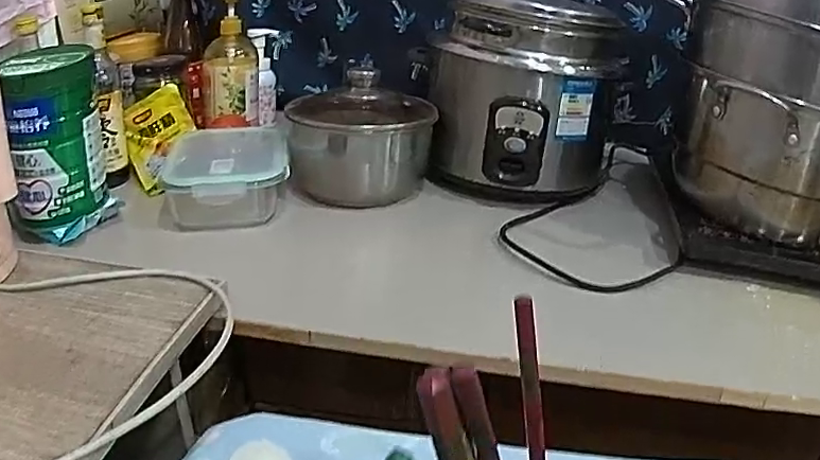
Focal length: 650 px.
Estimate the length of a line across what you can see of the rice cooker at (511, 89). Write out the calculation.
Real size ≈ 22.9 cm
Opposite edges: (429, 87), (614, 92)
Apparent size = √((614 - 429)² + (92 - 87)²) = 185 px
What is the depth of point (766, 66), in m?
0.602
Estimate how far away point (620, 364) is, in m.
0.551
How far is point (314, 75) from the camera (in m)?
1.073
